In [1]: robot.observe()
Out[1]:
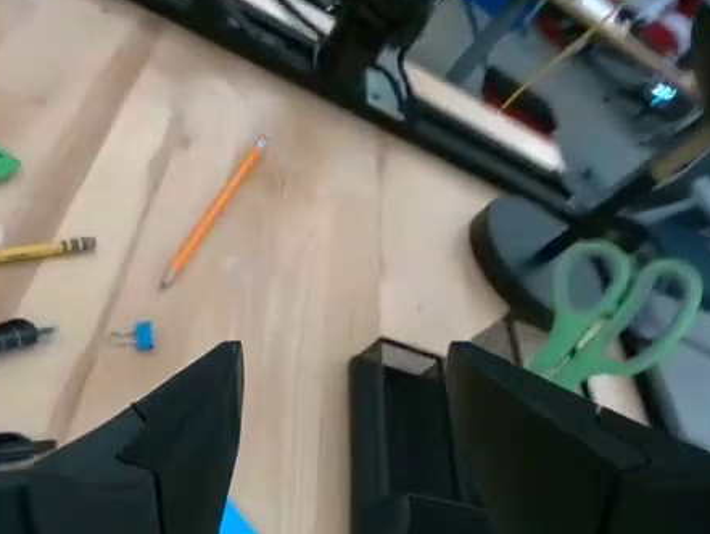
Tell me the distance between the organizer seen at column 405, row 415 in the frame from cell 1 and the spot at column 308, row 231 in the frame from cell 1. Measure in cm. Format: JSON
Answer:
{"value_cm": 15.8}
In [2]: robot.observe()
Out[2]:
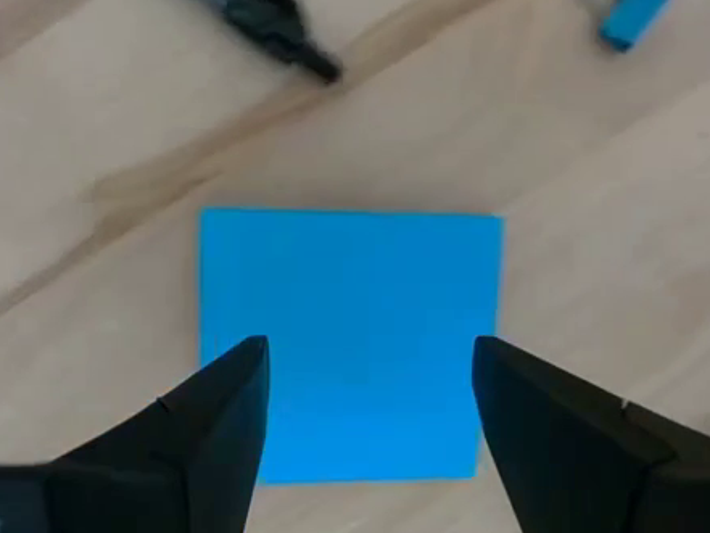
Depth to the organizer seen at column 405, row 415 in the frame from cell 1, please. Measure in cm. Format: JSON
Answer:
{"value_cm": 36.2}
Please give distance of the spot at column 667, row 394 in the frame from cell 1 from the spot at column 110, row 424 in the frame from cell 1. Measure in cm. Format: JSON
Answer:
{"value_cm": 58.9}
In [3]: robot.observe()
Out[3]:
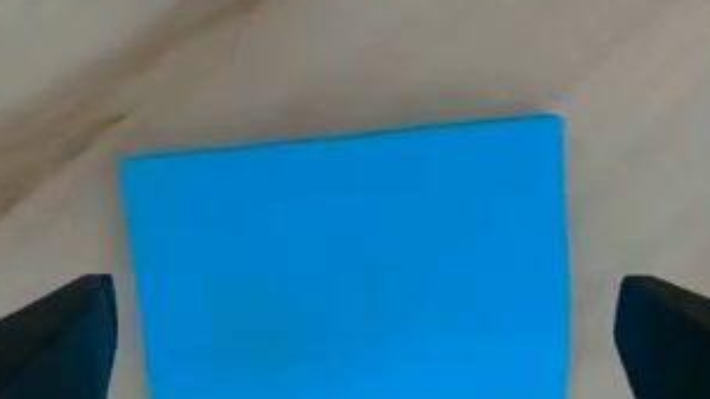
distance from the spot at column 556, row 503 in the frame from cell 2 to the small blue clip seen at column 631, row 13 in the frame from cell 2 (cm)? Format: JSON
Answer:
{"value_cm": 11.9}
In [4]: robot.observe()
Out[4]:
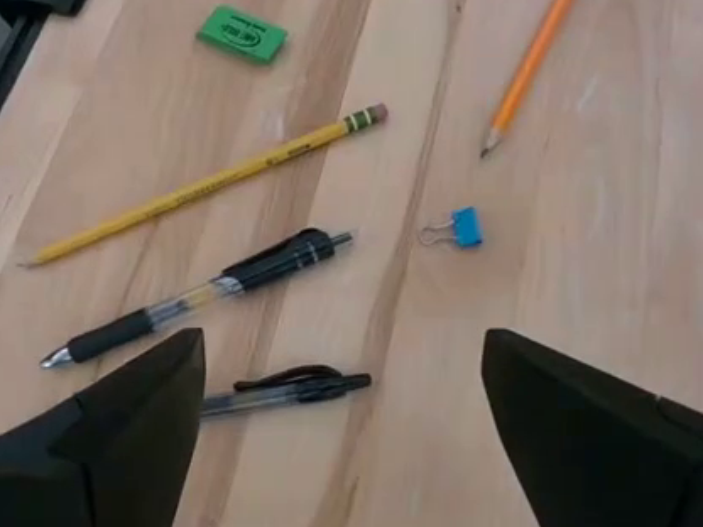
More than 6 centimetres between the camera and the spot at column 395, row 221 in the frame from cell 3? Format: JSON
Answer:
{"value": true}
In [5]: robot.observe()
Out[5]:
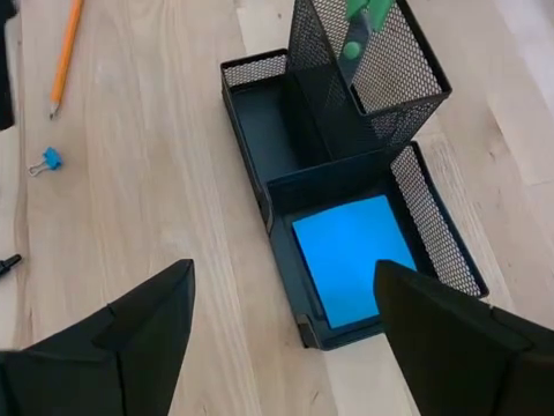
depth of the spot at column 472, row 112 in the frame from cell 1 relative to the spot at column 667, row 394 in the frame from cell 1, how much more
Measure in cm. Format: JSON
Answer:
{"value_cm": 16.9}
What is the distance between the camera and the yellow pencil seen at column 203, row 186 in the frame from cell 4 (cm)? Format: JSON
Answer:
{"value_cm": 24.8}
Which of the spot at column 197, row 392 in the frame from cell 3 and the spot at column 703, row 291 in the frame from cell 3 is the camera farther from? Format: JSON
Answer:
{"value": "spot at column 703, row 291 in the frame from cell 3"}
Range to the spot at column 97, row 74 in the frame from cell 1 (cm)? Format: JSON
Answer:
{"value_cm": 38.3}
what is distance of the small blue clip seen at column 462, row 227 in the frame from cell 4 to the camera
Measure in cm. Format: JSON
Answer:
{"value_cm": 23.7}
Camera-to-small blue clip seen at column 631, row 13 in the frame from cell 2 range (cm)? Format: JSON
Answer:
{"value_cm": 13.3}
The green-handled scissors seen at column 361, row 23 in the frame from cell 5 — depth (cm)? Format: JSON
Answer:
{"value_cm": 23.2}
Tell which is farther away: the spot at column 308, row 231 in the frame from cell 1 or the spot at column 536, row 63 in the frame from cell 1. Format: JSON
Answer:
{"value": "spot at column 536, row 63 in the frame from cell 1"}
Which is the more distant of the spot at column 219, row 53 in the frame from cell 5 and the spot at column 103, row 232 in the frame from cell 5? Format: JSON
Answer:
{"value": "spot at column 219, row 53 in the frame from cell 5"}
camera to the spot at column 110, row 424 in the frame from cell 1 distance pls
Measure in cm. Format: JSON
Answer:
{"value_cm": 6.5}
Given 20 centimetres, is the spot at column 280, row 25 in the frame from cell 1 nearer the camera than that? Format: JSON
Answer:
{"value": false}
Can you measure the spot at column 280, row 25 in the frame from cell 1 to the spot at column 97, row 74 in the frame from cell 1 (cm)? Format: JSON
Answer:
{"value_cm": 21.8}
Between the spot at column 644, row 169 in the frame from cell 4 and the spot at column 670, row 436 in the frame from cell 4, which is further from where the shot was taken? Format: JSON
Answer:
{"value": "spot at column 644, row 169 in the frame from cell 4"}
